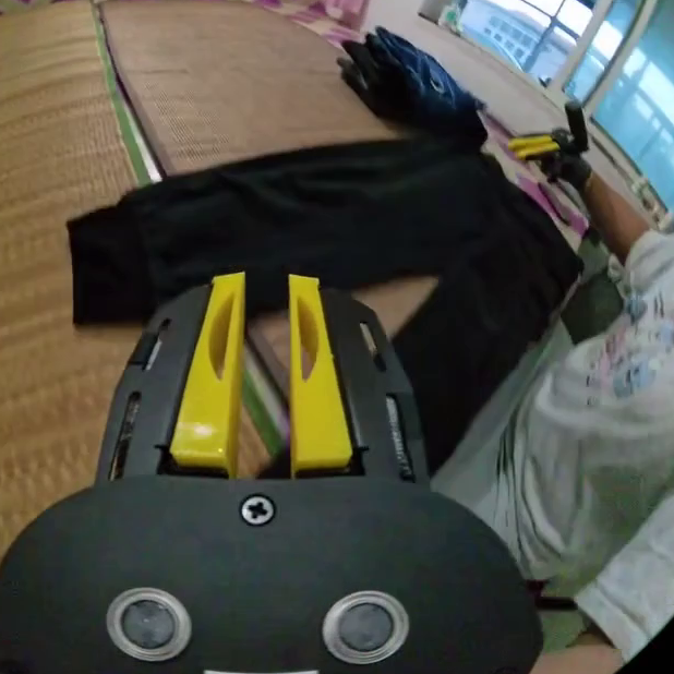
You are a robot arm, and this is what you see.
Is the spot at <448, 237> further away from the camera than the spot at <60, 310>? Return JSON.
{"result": true}
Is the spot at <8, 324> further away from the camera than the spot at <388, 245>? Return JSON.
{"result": false}
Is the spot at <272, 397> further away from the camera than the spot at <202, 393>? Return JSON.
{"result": true}
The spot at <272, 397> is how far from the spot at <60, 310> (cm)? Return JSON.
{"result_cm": 21.9}
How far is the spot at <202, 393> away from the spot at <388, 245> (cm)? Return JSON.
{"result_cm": 39.2}
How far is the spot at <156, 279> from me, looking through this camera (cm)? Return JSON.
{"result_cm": 24.6}
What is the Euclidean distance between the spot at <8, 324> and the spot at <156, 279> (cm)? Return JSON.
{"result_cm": 15.9}
